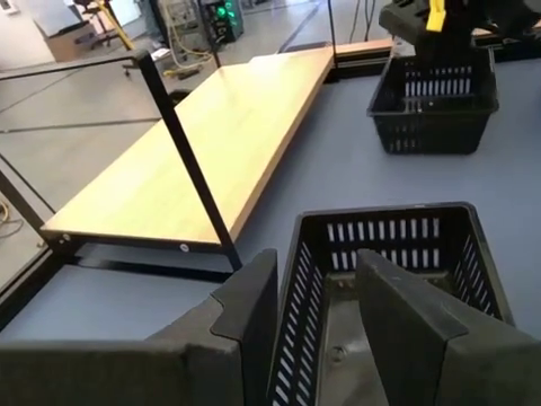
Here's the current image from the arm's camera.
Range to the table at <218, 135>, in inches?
~16.0 in
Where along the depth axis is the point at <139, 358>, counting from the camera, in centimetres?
~3.5 cm
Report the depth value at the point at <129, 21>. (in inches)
~160.4 in
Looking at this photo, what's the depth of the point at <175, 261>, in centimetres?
~33.2 cm
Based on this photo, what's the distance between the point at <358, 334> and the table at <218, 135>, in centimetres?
~26.3 cm
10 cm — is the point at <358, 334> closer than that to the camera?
no
